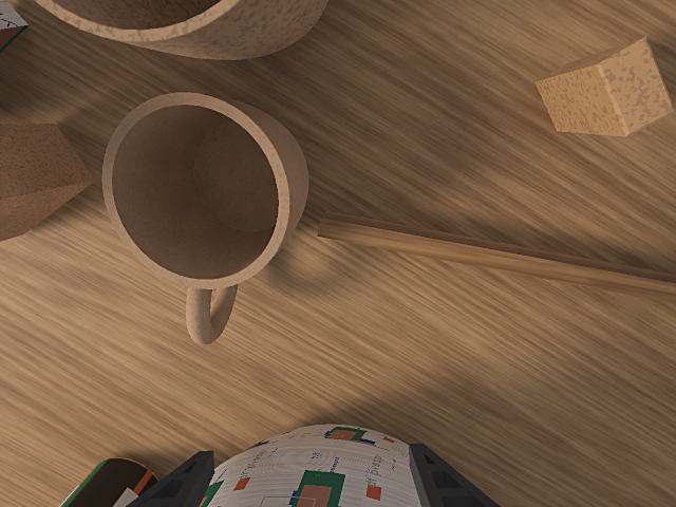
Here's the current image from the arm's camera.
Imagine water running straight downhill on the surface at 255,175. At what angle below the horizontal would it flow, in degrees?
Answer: 0
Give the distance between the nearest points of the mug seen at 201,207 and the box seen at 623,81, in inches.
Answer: 3.9
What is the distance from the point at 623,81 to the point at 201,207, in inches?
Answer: 7.0
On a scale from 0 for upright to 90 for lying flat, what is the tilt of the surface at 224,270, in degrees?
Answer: 1
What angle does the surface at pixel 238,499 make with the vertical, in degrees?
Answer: 7
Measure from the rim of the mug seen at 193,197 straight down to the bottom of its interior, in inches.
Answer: 2.2
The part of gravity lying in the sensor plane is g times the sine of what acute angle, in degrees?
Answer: 19
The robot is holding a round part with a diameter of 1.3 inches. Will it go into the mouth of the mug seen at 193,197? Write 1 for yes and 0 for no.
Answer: 1
